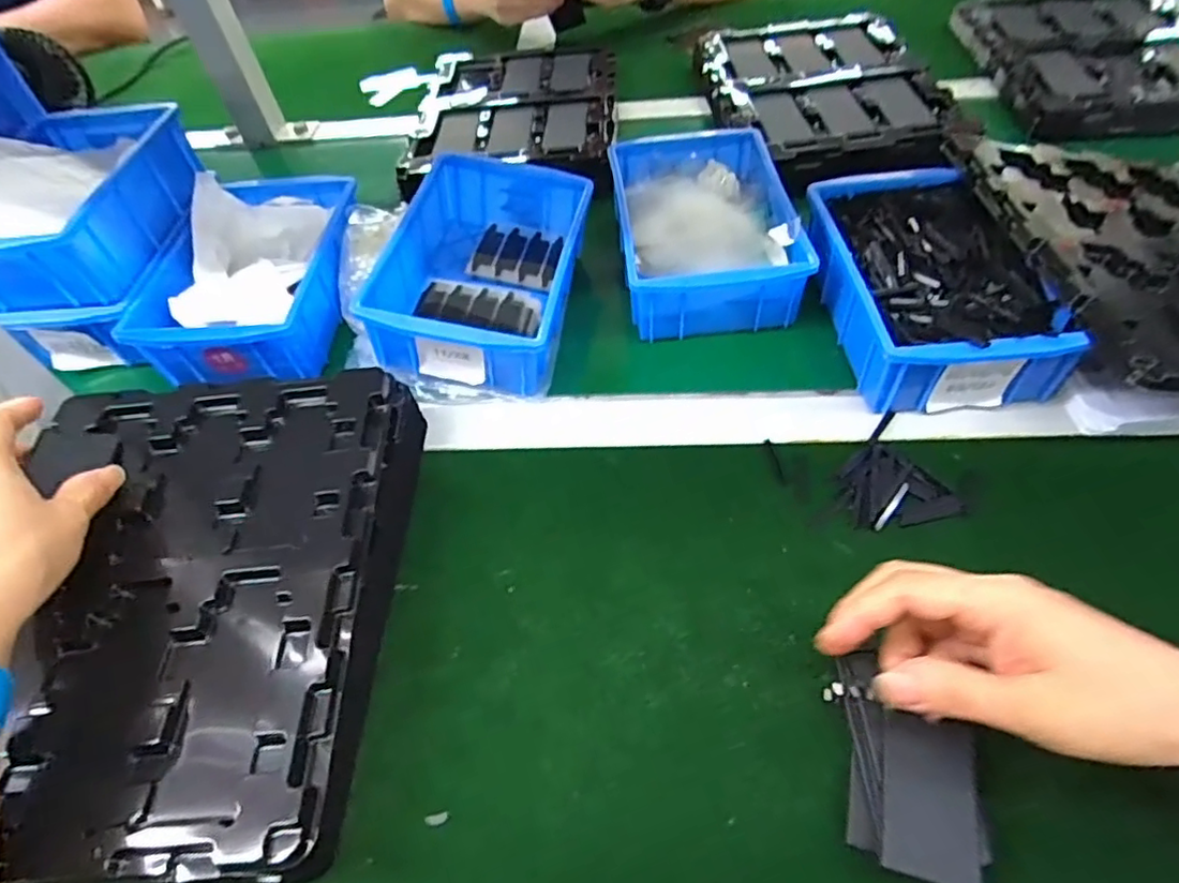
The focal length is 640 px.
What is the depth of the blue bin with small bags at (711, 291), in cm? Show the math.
Edge pixels: (704, 130), (729, 332)
Real span ≈ 16.6 cm
Span in the image = √((729 − 704)² + (332 − 130)²) = 204 px
Distance from the camera = focal length × real span ÷ span in the image = 640 × 16.6 ÷ 204 = 52.1 cm
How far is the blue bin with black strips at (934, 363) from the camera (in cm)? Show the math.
Edge pixels: (836, 336), (1088, 336)
Real span ≈ 18.3 cm
Span in the image = 1088 − 836 = 252 px
Distance from the camera = focal length × real span ÷ span in the image = 640 × 18.3 ÷ 252 = 46.5 cm
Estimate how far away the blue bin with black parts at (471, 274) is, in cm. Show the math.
Edge pixels: (493, 159), (442, 381)
Real span ≈ 17.7 cm
Span in the image = √((493 − 442)² + (381 − 159)²) = 228 px
Distance from the camera = focal length × real span ÷ span in the image = 640 × 17.7 ÷ 228 = 49.7 cm
